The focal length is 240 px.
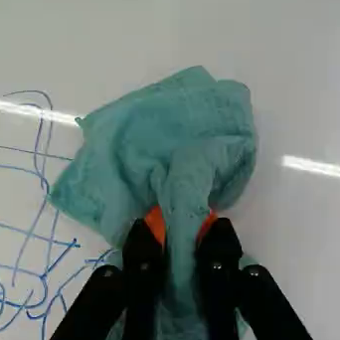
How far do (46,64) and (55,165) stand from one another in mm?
114

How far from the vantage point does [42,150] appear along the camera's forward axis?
0.753 ft

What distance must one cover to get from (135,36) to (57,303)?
26.8 centimetres

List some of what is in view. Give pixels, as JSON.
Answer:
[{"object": "green towel", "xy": [170, 147]}]

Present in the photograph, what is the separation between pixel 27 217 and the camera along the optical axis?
21.3cm

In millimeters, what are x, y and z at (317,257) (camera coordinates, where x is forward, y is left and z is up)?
(193, -124, -74)

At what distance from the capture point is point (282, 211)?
0.671ft

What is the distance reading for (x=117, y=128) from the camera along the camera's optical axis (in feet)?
0.55

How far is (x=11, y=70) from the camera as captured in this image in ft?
0.84

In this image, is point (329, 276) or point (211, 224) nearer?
point (211, 224)

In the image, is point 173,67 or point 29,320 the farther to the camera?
point 173,67

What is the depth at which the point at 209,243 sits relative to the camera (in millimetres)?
119

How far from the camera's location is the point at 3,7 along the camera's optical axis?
278 mm

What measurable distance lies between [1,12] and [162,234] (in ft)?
1.07

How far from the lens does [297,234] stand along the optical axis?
19.9 cm

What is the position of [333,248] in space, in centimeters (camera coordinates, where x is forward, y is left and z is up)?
(19.5, -13.9, -6.6)

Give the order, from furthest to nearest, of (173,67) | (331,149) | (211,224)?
(173,67), (331,149), (211,224)

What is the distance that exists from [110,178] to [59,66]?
163mm
